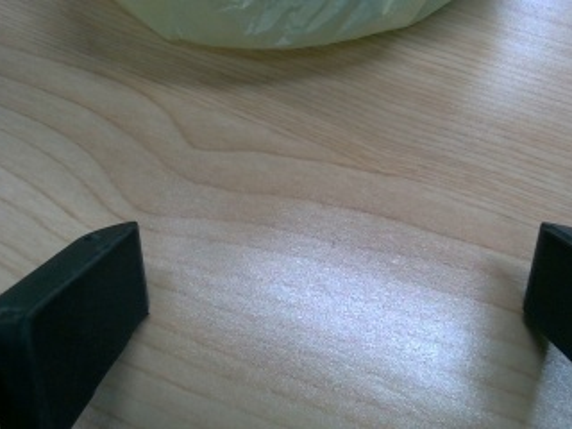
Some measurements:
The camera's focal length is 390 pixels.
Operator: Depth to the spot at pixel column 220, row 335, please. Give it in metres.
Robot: 0.095 m
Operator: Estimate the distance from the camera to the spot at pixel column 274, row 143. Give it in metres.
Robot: 0.119 m
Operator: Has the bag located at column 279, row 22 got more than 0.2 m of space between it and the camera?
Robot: No
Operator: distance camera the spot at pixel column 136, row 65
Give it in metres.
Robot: 0.135 m
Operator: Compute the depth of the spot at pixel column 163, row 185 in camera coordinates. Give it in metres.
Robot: 0.114 m
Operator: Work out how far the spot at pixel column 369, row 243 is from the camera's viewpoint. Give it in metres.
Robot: 0.103 m
